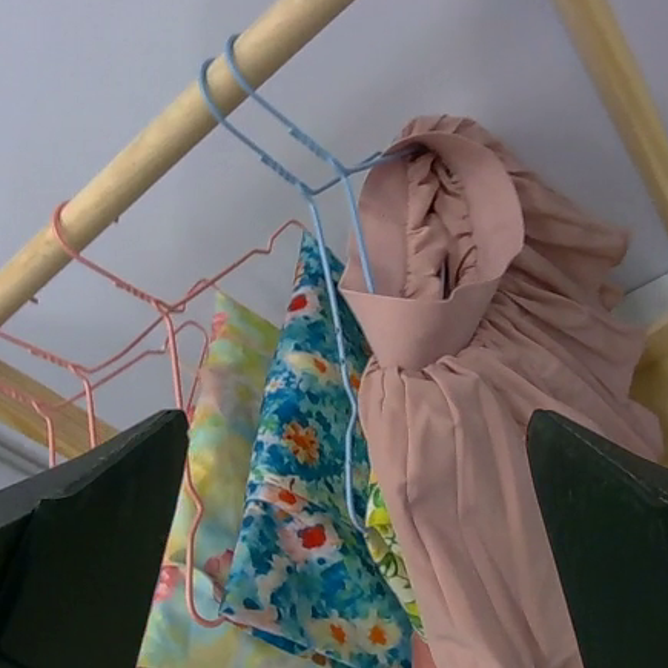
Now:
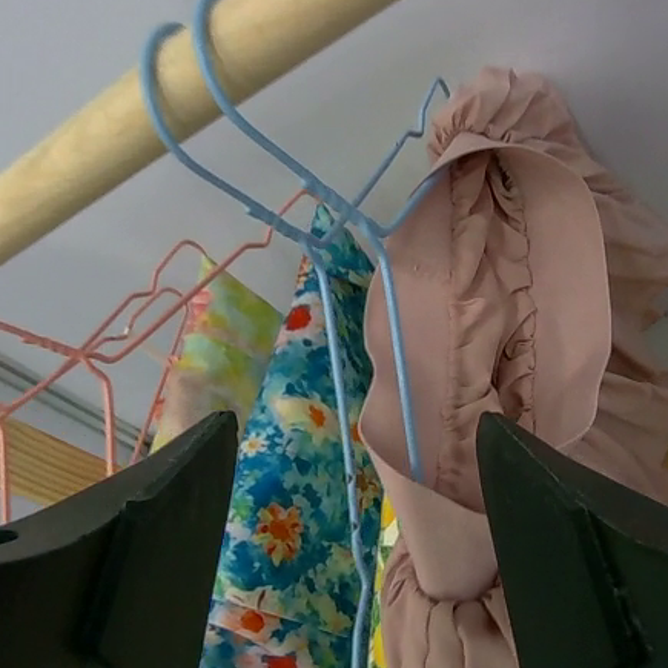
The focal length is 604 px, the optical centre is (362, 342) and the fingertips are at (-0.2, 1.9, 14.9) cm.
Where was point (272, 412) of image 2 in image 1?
[286, 362]
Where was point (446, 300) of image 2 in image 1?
[403, 233]
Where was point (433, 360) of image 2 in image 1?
[392, 262]
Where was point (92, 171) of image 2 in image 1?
[172, 141]
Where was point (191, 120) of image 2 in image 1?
[230, 102]
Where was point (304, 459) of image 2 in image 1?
[314, 393]
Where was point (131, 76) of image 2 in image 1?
[192, 83]
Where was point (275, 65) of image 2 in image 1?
[273, 62]
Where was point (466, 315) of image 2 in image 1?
[416, 238]
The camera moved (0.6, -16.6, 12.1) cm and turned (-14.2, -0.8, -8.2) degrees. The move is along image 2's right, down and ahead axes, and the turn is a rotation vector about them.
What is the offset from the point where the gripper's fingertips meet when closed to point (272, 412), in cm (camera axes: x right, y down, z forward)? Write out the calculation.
Match in image 1: (286, 362)
Lens distortion: small
Without the rotation = (286, 362) rotated by (14.2, 0.8, 8.2) degrees = (302, 200)
Parallax in y = 200 − 412 = -212 px
Pixels from centre = 200 − 342 = -142 px
Depth = (focal length × move down − pixels from centre × move ahead) / parallax = (604 × (-16.6) − (-142) × 12.1) / (-212) = (-10026.4 − (-1718.2)) / (-212) = -8308.2 / (-212) = 39.2 cm
Right of the camera = (x − centre x) × depth / focal length = (272 − 362) × 39.2 / 604 = -5.8 cm
Down from the camera = (y − centre y) × depth / focal length = (412 − 342) × 39.2 / 604 = 4.5 cm
From the fingertips = (right, down, depth) − fingertips = (-5.8, 4.5, 39.2) − (-0.2, 1.9, 14.9) = (-5.6, 2.6, 24.3) cm
Between the fingers? no
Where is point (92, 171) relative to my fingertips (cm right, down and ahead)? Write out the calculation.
Match in image 1: (172, 141)
Lens distortion: small
Without the rotation = (172, 141) rotated by (14.2, 0.8, 8.2) degrees = (203, -72)
Parallax in y = -72 − 171 = -243 px
Pixels from centre = -72 − 342 = -414 px
Depth = (focal length × move down − pixels from centre × move ahead) / parallax = (604 × (-16.6) − (-414) × 12.1) / (-243) = (-10026.4 − (-5009.4)) / (-243) = -5017 / (-243) = 20.6 cm
Right of the camera = (x − centre x) × depth / focal length = (92 − 362) × 20.6 / 604 = -9.2 cm
Down from the camera = (y − centre y) × depth / focal length = (171 − 342) × 20.6 / 604 = -5.8 cm
From the fingertips = (right, down, depth) − fingertips = (-9.2, -5.8, 20.6) − (-0.2, 1.9, 14.9) = (-9.0, -7.7, 5.7) cm
Between the fingers? no
